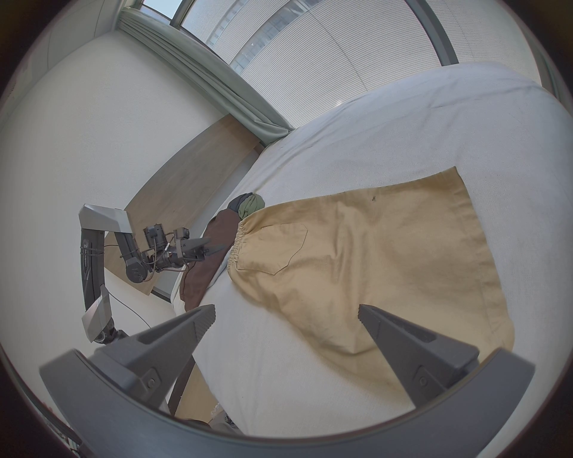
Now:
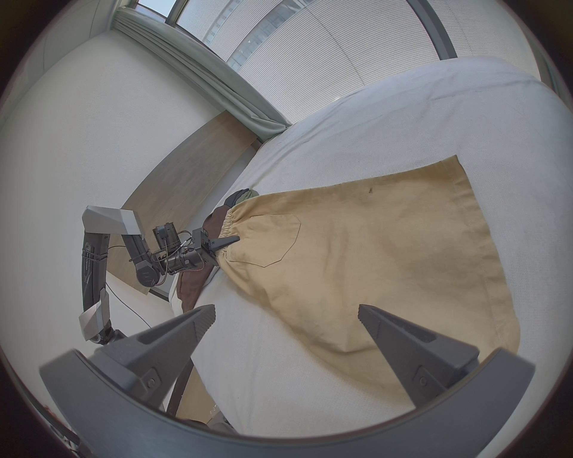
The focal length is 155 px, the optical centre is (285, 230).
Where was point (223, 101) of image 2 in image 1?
[226, 104]
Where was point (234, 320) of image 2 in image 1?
[239, 322]
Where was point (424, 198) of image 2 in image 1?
[424, 207]
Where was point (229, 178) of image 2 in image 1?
[232, 181]
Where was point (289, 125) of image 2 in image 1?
[292, 129]
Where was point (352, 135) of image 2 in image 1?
[355, 142]
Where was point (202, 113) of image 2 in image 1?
[206, 116]
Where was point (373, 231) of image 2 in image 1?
[376, 238]
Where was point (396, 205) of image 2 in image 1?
[398, 213]
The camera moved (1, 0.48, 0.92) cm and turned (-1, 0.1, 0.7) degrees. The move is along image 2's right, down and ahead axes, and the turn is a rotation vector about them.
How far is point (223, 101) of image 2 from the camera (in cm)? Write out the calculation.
Same point in image 1: (226, 104)
Lens distortion: too large to triangulate
Depth by eye ≈ 96.3 cm
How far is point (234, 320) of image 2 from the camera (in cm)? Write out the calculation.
Same point in image 1: (239, 322)
Lens distortion: too large to triangulate
Depth by eye ≈ 27.1 cm
